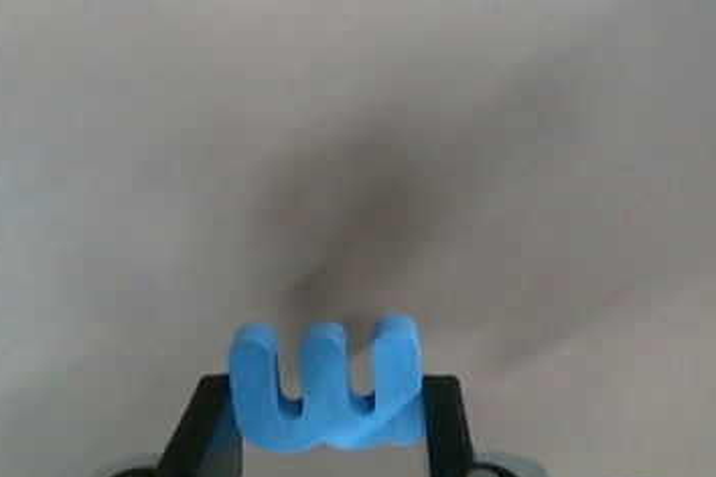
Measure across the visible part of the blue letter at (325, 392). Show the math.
Real size: about 2.2 cm
Opposite edges: (322, 323), (329, 445)
Apparent size = sqrt((329 - 322)^2 + (445 - 323)^2) = 122 px
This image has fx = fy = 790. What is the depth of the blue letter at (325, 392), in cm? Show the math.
Depth = focal length * real size / apparent size = 790 * 2.2 / 122 = 14.2 cm
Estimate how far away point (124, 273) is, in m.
0.170
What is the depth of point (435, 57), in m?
0.162
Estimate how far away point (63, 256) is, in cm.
16.9
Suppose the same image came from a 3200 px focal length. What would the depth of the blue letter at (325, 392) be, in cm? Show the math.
Depth = focal length * real size / apparent size = 3200 * 2.2 / 122 = 57.7 cm
